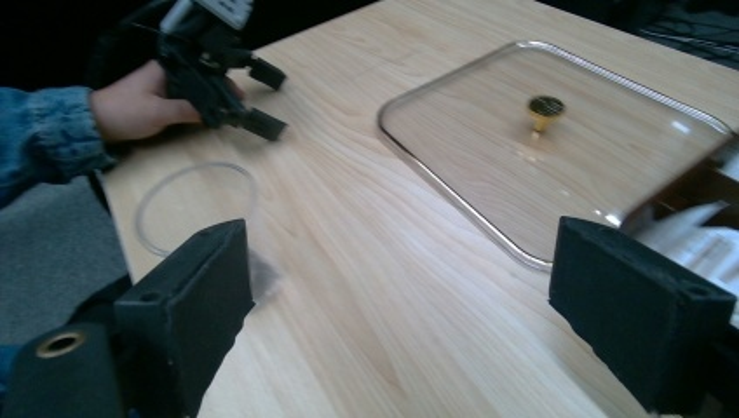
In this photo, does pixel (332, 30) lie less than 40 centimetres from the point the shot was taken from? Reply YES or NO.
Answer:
NO
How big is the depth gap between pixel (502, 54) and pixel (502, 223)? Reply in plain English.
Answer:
Pixel (502, 54) is more remote from the camera than pixel (502, 223) by 15.7 centimetres.
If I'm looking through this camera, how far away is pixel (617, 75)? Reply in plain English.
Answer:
The z-distance from the camera to pixel (617, 75) is 40.8 centimetres.
